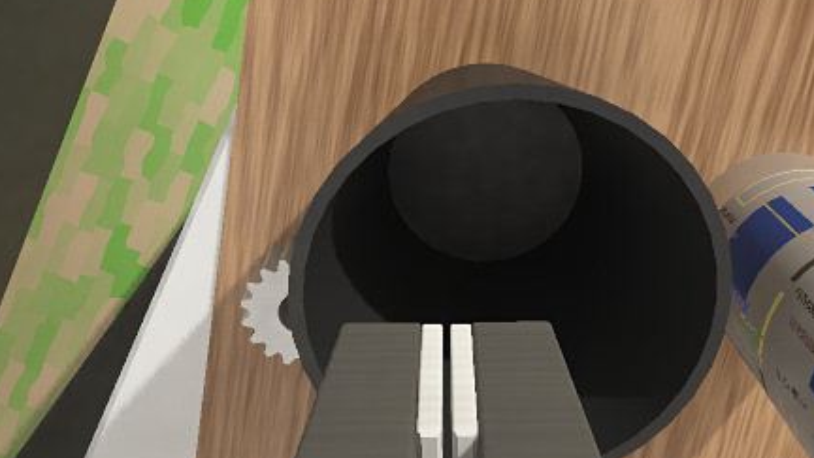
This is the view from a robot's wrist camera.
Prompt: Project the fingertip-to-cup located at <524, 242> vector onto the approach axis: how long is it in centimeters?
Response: About 14.5 cm

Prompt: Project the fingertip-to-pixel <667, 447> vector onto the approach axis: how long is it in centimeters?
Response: About 15.3 cm

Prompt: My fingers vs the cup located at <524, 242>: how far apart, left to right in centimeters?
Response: Right: 2.3 cm

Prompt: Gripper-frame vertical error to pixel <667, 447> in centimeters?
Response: Down: 10.8 cm

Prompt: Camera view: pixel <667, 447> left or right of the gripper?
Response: Right

